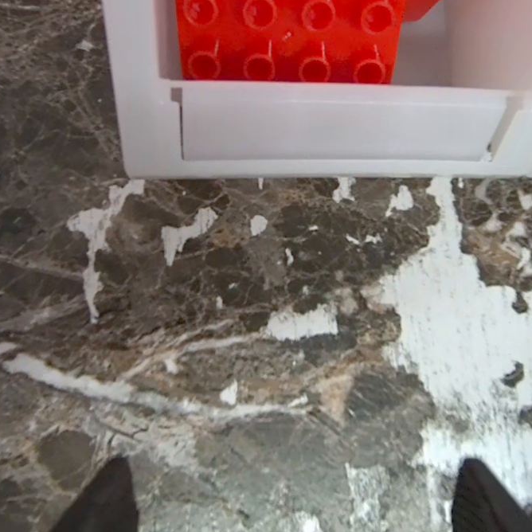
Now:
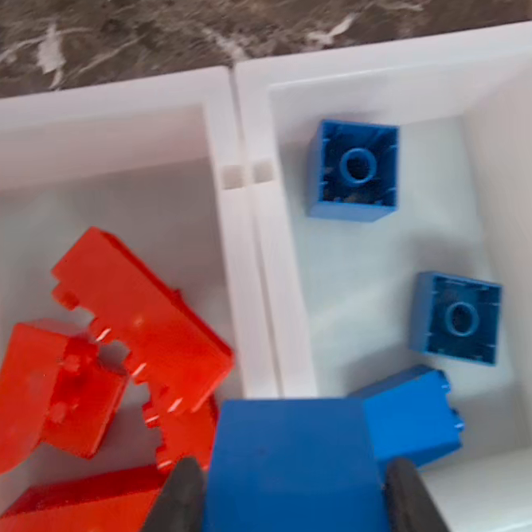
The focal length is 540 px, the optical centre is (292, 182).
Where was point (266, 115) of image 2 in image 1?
out of view
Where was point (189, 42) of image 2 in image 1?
out of view
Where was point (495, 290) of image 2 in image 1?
out of view
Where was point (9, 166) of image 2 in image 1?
out of view
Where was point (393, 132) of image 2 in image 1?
out of view
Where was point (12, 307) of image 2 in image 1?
out of view
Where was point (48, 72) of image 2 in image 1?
out of view
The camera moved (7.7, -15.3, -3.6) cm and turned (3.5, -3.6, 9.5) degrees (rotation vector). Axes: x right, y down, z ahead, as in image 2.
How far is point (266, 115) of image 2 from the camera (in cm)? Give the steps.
Same point in image 1: out of view, so can't triangulate
Depth ≈ 17.4 cm
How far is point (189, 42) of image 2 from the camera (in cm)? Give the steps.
Same point in image 1: out of view, so can't triangulate
Depth ≈ 25.9 cm
